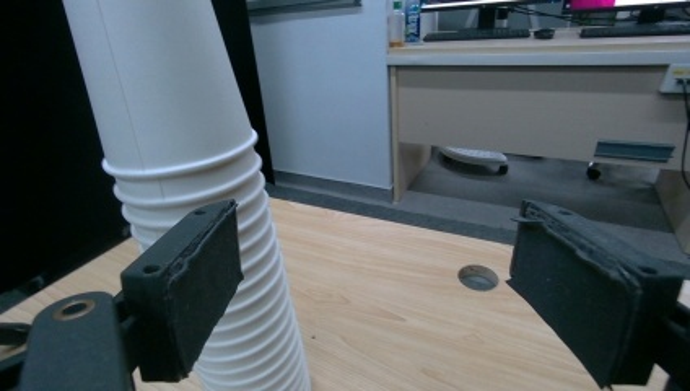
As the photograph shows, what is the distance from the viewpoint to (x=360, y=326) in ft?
1.31

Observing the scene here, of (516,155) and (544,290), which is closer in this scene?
(544,290)

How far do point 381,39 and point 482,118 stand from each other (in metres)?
0.52

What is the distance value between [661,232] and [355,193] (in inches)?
50.66

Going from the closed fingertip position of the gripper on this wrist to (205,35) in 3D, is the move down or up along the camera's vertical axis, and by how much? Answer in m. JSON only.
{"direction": "up", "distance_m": 0.089}

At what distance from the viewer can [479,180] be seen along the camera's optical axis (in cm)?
188.4

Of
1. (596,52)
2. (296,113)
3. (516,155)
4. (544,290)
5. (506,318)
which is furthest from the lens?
(516,155)

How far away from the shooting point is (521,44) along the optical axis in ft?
4.39

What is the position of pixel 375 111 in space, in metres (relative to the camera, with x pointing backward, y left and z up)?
(-1.610, -0.140, 0.379)

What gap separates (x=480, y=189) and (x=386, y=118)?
0.63m

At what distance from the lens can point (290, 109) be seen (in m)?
1.85

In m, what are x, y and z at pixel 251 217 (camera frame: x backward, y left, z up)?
(-0.219, 0.058, -0.014)

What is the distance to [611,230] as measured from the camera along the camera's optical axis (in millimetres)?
1410

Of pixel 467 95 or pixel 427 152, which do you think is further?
pixel 427 152

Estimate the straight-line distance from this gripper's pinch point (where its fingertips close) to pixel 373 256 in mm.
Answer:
406

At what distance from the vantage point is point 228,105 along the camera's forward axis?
19.8 cm

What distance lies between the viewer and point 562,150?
52.73 inches

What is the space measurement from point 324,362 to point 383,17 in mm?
1363

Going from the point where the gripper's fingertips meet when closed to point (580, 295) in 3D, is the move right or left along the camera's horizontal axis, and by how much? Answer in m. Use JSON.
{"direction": "right", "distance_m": 0.040}

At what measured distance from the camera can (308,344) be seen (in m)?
0.39

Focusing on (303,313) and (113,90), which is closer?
(113,90)

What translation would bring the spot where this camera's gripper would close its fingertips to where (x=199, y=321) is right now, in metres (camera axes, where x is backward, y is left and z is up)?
(0.038, 0.039, -0.020)

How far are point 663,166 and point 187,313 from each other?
1.60m

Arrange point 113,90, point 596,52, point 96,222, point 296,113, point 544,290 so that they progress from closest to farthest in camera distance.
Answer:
point 544,290, point 113,90, point 596,52, point 96,222, point 296,113

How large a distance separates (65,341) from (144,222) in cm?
16.3

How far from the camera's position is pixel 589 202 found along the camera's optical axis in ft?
5.23

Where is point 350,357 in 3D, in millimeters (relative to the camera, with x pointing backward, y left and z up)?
(-367, -7, -169)
